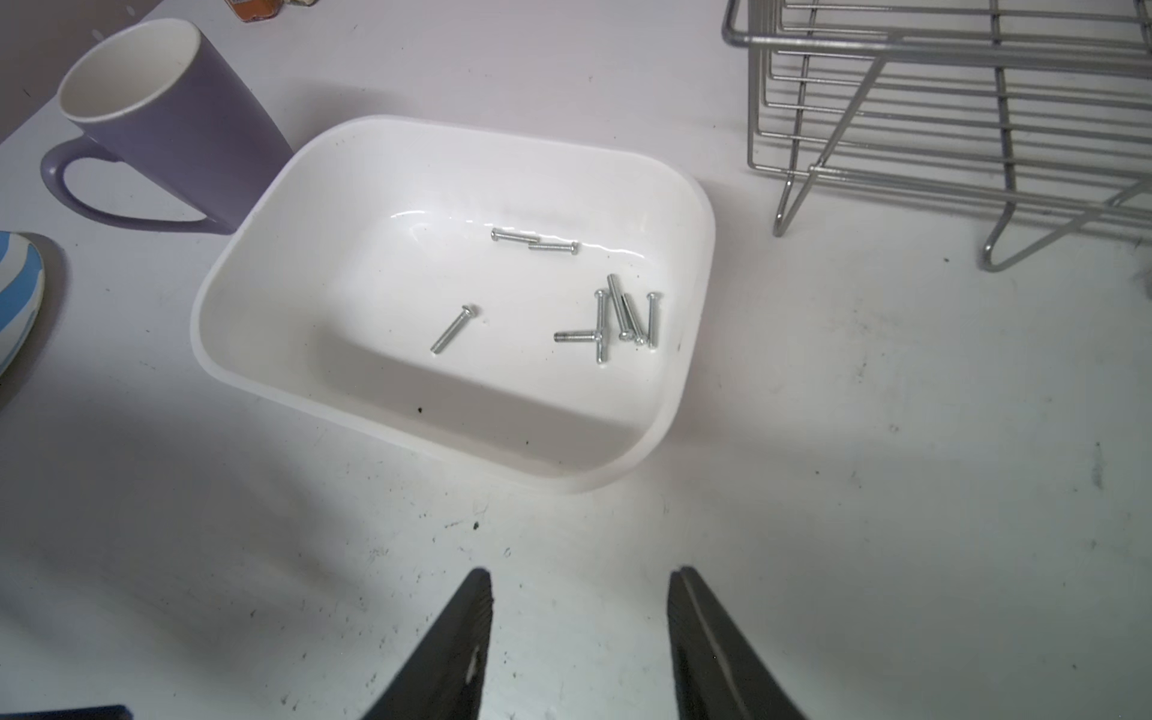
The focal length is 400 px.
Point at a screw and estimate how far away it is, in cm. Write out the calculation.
Position in the image: (465, 316)
Opposite edges: (431, 350), (472, 307)
Apparent span = √((472 − 431)² + (350 − 307)²) = 59 px
Actual span ≈ 3.5 cm
Depth = focal length × actual span ÷ apparent span = 400 × 3.5 ÷ 59 = 23.7 cm
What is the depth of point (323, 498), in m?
0.22
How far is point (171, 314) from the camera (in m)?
0.29
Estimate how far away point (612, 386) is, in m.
0.23
